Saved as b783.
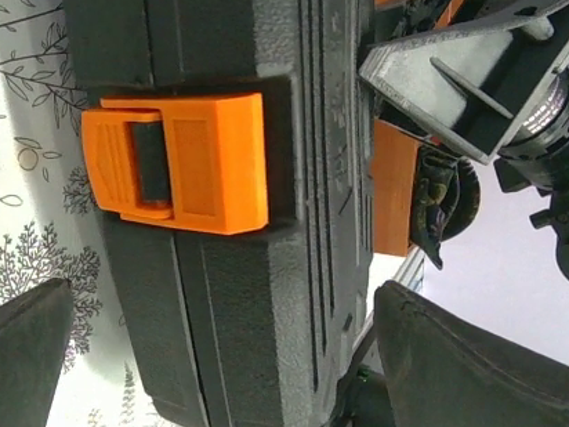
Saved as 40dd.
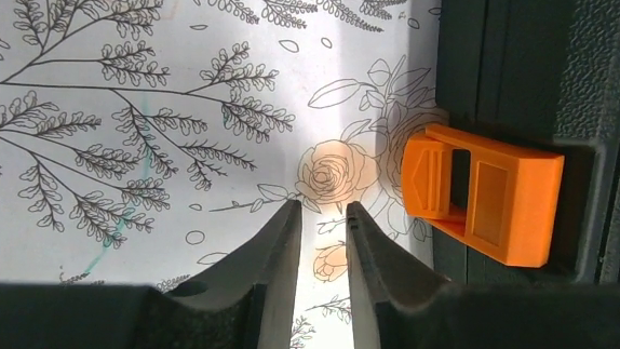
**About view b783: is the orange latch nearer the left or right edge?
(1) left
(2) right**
1

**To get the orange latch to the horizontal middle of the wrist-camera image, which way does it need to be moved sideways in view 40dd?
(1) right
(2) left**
2

